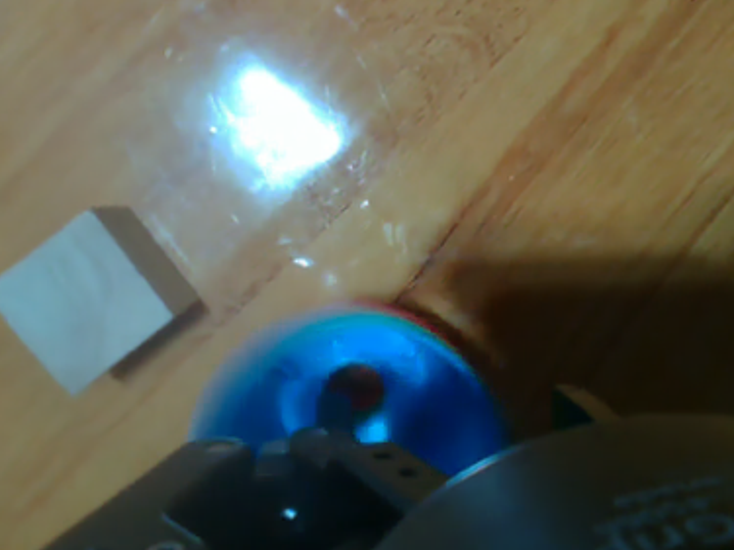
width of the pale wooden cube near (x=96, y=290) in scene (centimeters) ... 6.1
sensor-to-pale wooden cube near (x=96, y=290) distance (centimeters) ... 30.5
